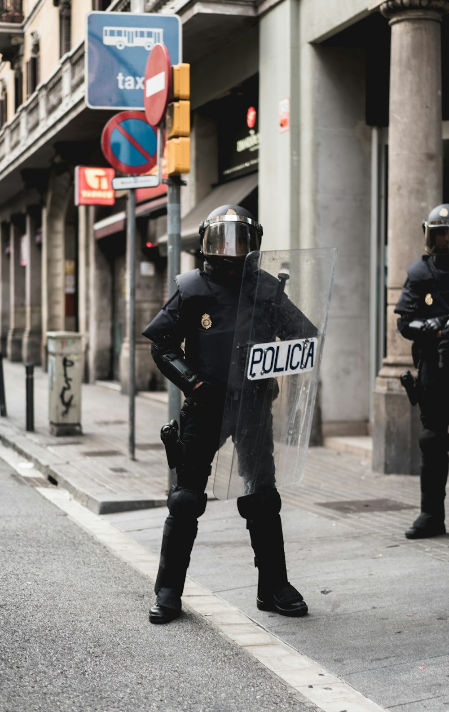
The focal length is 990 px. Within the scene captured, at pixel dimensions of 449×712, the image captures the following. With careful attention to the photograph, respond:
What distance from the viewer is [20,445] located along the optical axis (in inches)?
423

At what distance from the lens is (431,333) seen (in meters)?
5.99

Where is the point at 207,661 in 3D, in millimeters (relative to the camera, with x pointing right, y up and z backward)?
(-68, -1224, -3971)

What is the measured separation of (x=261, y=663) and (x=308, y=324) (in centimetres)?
153

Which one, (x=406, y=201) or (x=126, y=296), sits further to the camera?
(x=126, y=296)

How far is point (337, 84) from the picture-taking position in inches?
423

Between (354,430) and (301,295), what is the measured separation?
648 cm

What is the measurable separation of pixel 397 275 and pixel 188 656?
17.6 feet

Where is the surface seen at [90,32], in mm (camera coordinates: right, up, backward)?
(-1165, 2819, -8625)

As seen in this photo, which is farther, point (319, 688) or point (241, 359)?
point (241, 359)

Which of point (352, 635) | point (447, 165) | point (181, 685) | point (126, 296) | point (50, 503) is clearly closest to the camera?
point (181, 685)

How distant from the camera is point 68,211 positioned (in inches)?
949

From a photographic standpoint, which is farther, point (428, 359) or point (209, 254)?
point (428, 359)

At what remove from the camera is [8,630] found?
427 cm

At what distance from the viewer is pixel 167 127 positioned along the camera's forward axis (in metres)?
7.30

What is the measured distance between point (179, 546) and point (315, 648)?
79 centimetres

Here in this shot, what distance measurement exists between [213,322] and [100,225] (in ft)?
51.2

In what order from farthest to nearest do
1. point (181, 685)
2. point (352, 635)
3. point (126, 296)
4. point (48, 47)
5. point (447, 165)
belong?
point (48, 47) → point (126, 296) → point (447, 165) → point (352, 635) → point (181, 685)

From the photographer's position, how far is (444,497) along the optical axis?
246 inches

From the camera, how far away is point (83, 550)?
604cm

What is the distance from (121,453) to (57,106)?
516 inches

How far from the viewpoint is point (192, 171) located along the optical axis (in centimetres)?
1454

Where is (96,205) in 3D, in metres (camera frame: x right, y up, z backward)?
(-2.38, 2.81, -18.45)
